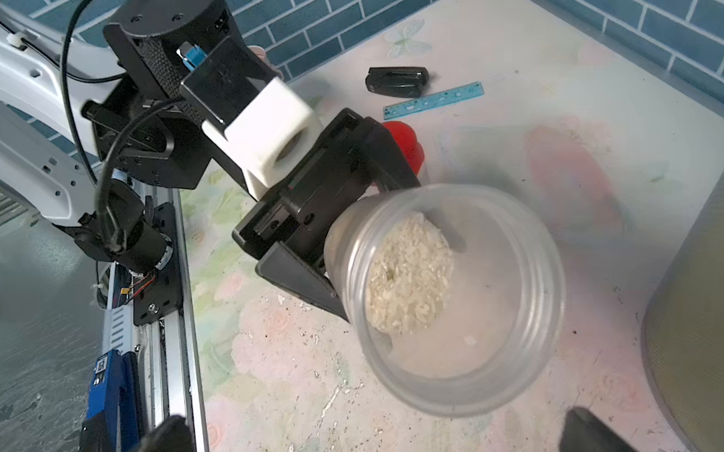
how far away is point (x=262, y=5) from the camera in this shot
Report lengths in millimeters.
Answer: approximately 681 millimeters
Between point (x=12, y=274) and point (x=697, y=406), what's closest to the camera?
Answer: point (x=697, y=406)
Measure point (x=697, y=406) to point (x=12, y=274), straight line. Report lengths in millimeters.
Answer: approximately 937 millimeters
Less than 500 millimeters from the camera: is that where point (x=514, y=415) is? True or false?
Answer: true
